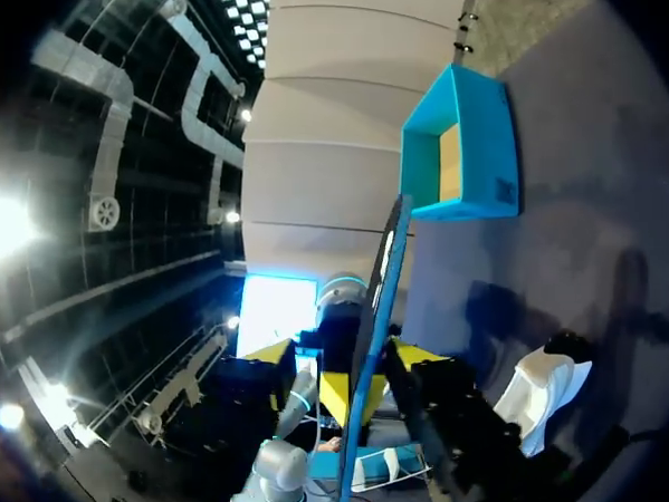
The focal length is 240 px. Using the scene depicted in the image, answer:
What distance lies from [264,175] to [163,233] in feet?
11.474

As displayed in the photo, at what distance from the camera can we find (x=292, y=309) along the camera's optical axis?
6.230 feet

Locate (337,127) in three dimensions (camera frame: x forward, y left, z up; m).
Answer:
(1.690, -0.020, 0.981)

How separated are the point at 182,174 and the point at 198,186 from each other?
22.40 inches

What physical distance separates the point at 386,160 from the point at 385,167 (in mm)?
64

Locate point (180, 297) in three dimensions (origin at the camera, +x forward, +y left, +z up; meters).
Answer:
(4.382, 3.459, -1.019)

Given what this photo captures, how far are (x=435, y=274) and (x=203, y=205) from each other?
550.8 cm

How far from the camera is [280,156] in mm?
1735

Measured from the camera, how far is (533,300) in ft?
0.926

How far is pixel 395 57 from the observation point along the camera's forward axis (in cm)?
155.4

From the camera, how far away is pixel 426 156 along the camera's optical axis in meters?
0.674

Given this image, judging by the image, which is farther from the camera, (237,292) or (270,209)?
(237,292)

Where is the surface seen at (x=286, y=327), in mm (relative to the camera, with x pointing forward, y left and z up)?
(1853, 401, -632)

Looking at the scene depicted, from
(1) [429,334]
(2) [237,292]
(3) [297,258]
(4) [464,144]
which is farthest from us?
(2) [237,292]

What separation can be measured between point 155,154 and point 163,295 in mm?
2800

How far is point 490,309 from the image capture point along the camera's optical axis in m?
0.403

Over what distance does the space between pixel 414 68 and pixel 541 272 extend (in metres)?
2.230

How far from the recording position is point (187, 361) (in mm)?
4422

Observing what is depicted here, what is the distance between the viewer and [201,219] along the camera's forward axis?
4.904 meters

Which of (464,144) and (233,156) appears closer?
(464,144)

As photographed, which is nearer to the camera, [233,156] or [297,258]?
[297,258]

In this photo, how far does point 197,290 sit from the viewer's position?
4.913 m

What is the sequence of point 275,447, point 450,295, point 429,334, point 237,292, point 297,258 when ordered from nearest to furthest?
point 275,447 → point 450,295 → point 429,334 → point 297,258 → point 237,292
